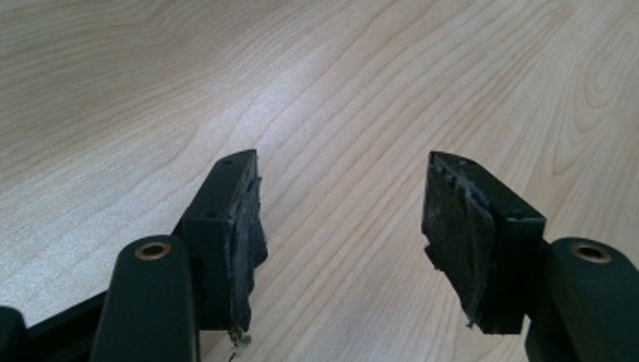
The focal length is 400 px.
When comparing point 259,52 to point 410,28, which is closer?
point 259,52

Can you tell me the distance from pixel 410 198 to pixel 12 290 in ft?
0.464

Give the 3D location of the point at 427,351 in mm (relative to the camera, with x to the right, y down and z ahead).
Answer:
(39, 63, 149)

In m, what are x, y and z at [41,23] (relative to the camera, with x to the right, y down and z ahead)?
(-0.098, -0.055, 0.135)

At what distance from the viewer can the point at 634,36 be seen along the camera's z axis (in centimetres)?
33.0

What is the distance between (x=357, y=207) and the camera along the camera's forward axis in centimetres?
16.0

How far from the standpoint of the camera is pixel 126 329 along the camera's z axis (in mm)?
52

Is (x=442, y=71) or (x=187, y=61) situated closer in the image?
(x=187, y=61)

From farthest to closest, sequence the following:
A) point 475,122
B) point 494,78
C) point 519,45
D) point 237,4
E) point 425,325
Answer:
1. point 519,45
2. point 494,78
3. point 475,122
4. point 237,4
5. point 425,325

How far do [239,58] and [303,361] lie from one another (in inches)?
4.63

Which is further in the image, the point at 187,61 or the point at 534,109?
the point at 534,109

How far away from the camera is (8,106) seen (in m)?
0.121

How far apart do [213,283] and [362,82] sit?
0.452 ft

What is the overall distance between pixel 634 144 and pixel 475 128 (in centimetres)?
13.6

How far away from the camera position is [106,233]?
0.119m

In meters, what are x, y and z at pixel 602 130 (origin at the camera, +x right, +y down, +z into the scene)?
(0.178, -0.032, 0.257)

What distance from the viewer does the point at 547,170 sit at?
218mm

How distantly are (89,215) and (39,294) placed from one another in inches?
0.99

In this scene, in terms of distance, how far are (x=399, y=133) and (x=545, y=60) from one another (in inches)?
5.67

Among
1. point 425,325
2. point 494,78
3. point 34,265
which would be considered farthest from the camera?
point 494,78

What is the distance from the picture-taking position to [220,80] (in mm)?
156

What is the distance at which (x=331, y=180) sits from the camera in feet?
0.525

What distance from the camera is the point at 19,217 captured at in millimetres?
111
